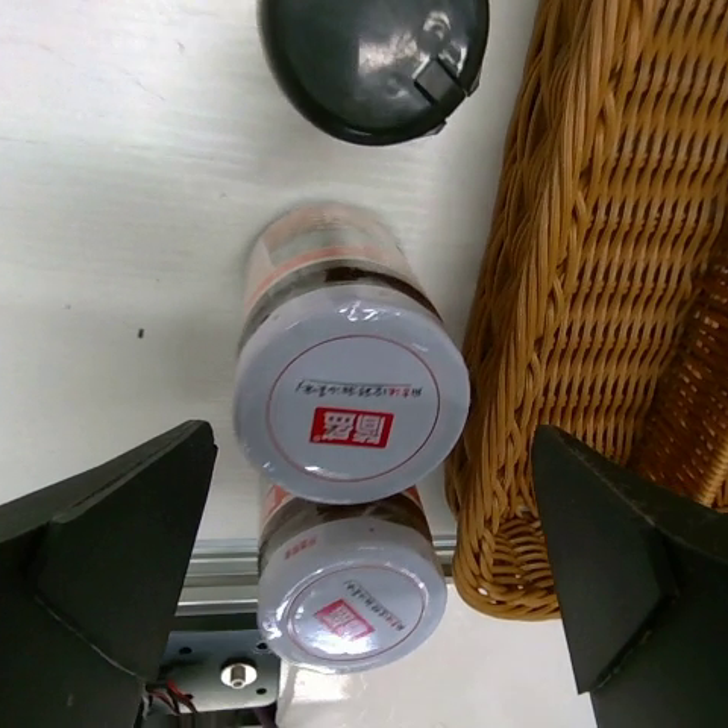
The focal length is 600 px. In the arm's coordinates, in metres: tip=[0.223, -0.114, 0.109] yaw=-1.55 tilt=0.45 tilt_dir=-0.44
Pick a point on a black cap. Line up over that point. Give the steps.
Black cap: pixel (372, 53)
Where the gripper would land: (366, 427)
Offset right in the picture ≈ 0.000 m
Offset up in the picture ≈ 0.085 m
Picture right, in the arm's axes = (cos(yaw), sin(yaw)) = (cos(-1.55), sin(-1.55)) = (0.021, -1.000)
Picture up, in the arm's axes = (-sin(yaw), cos(yaw)) = (1.000, 0.021)
Move = offset right × picture right + offset up × picture up = 0.000 × (0.021, -1.000) + 0.085 × (1.000, 0.021) = (0.085, 0.002) m
New position = tip + move = (0.223, -0.114) + (0.085, 0.002) = (0.308, -0.112) m
Length of the move = √(0.085² + 0.002²) = 0.085 m
Already lined up (within 0.02 m)? 0.085 ≥ 0.02, so no
